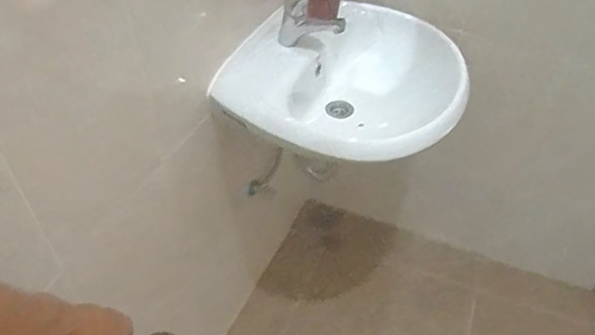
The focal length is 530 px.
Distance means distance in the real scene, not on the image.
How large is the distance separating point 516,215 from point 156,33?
1.179m

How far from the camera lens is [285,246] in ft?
5.594

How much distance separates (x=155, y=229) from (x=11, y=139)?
0.419 metres

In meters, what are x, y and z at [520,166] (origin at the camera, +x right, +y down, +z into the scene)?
(0.631, -0.002, 1.466)

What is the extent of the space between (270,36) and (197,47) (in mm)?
208

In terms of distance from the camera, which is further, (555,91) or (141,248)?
(555,91)

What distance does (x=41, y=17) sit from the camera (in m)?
0.630

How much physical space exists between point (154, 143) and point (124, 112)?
0.092 metres

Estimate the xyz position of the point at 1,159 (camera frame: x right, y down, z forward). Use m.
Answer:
(-0.351, -0.010, 0.635)

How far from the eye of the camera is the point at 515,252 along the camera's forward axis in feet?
5.271

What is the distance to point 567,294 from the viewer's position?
5.204ft

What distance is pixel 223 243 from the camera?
133.8 centimetres

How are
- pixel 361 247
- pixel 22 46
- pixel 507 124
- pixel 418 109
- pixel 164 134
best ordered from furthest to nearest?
pixel 361 247 → pixel 507 124 → pixel 418 109 → pixel 164 134 → pixel 22 46

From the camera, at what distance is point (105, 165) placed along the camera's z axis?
810 millimetres

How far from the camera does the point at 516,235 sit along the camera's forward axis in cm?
157.6

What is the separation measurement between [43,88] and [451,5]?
1000 millimetres

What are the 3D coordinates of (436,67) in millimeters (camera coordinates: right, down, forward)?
(280, -201, 1051)

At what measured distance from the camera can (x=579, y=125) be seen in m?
1.331

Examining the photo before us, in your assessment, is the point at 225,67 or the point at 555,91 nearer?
the point at 225,67

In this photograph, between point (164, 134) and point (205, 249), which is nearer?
point (164, 134)

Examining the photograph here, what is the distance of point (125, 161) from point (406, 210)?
1.088 m

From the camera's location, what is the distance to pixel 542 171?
1441 mm

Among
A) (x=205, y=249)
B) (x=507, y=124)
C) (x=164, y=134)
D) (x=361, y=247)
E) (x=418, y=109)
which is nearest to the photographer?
(x=164, y=134)
